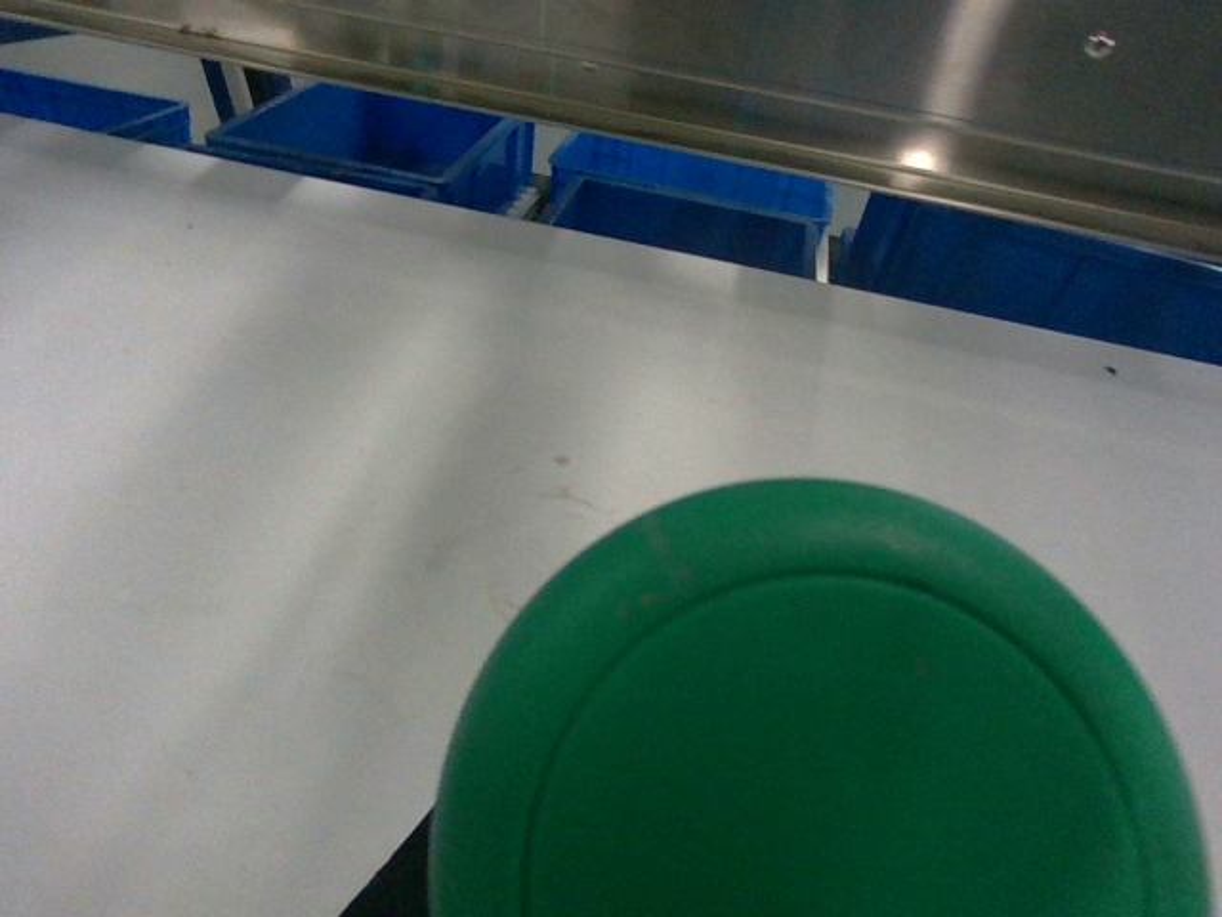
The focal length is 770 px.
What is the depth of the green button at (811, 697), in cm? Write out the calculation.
Physical size ≈ 6.3 cm
Edges: (470, 697), (1150, 697)
Apparent size = 1150 - 470 = 680 px
Depth = focal length * physical size / apparent size = 770 * 6.3 / 680 = 7.1 cm
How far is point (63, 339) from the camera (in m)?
0.352
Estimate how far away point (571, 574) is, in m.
0.074
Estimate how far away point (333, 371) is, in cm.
35.6
